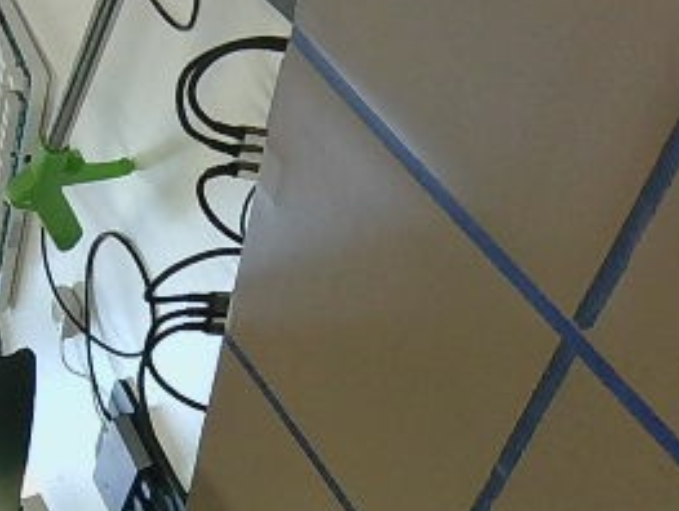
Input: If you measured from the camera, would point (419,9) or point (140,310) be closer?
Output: point (419,9)
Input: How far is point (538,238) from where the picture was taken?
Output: 539mm
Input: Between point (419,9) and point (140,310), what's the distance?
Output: 614mm
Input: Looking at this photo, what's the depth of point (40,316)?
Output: 1376mm
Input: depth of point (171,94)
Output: 956mm
